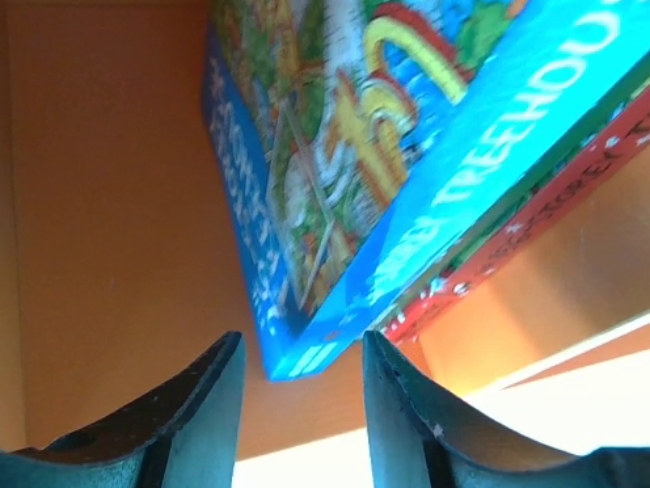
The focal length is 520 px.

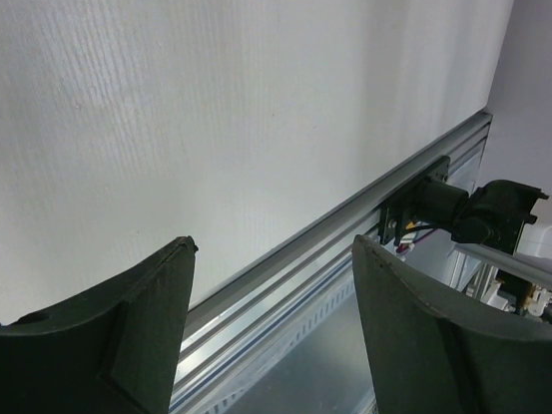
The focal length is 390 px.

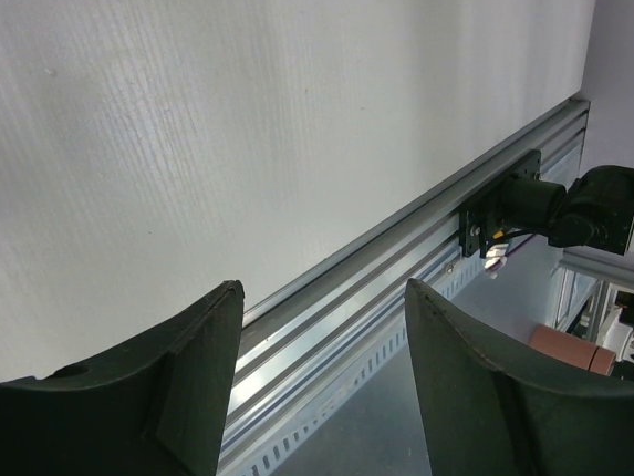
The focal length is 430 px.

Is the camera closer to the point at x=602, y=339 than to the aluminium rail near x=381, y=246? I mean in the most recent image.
No.
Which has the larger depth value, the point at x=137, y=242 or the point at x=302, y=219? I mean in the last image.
The point at x=302, y=219.
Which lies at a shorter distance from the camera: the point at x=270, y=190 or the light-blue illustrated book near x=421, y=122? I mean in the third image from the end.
The light-blue illustrated book near x=421, y=122.
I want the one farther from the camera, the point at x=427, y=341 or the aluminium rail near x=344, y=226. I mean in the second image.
The aluminium rail near x=344, y=226.
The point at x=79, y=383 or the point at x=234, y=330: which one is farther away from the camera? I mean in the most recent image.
The point at x=234, y=330.
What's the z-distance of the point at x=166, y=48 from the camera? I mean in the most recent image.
20.5 cm.
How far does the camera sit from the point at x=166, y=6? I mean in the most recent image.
19.9 cm.
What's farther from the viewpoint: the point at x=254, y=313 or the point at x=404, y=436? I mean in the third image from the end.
The point at x=254, y=313.
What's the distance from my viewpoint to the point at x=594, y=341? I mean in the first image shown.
13.0 cm.
